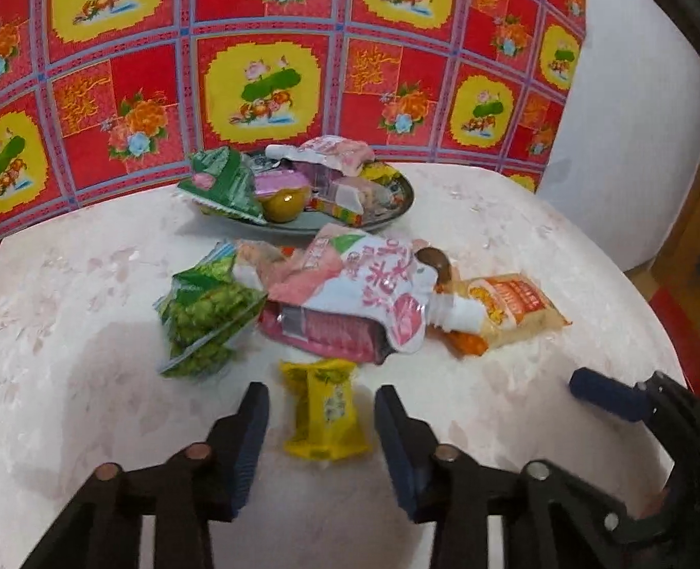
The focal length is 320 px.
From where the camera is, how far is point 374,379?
0.456ft

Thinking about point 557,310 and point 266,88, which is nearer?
point 557,310

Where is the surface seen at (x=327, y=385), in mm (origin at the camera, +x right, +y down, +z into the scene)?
(-8, 39, 115)

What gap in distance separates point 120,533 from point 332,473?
0.081 metres

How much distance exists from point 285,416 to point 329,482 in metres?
0.033

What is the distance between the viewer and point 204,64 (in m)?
0.216

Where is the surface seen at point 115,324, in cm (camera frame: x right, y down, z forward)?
(-12.8, 2.0, 13.7)

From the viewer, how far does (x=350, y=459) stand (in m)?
0.110

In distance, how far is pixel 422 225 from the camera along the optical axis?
0.246 meters

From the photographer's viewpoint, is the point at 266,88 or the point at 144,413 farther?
the point at 266,88

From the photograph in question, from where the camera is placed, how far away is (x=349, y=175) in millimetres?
241

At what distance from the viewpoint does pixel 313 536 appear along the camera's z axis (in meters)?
0.085

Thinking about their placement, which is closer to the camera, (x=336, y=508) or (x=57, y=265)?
(x=336, y=508)

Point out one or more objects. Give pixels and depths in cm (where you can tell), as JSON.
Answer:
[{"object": "brown ball", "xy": [435, 263]}, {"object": "dark plate", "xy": [399, 211], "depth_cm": 22.0}, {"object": "orange rice-cracker bag", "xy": [512, 304], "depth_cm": 15.9}, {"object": "pink wafer pack", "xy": [327, 332], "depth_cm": 13.3}, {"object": "green pea bag", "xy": [206, 314], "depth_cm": 10.8}, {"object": "pink-and-white spout pouch", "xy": [363, 289], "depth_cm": 12.9}]

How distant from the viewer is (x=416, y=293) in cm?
14.4

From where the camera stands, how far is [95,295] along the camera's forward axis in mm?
149

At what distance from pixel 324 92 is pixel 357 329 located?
271mm

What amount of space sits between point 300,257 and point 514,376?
13.2 cm
